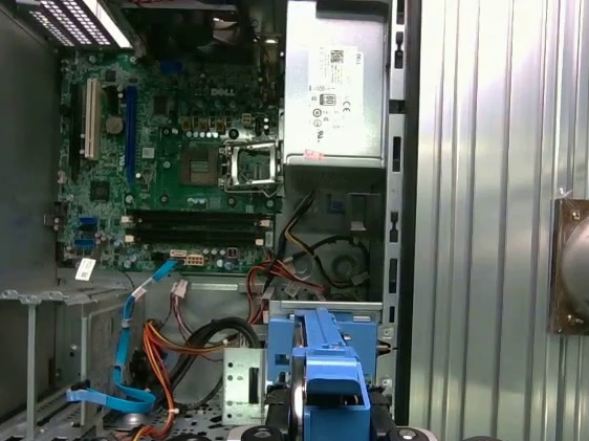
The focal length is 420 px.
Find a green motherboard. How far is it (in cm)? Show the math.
Position in the image: (151, 191)
Edge pixels: (60, 159), (273, 167)
Span in the image = √((273 - 60)² + (167 - 159)²) = 213 px
Physical span ≈ 23.6 cm
Distance from the camera = focal length × physical span / span in the image = 420 × 23.6 / 213 = 46.5 cm
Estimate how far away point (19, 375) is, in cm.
40.1
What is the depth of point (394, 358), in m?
0.31
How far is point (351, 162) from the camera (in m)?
0.32
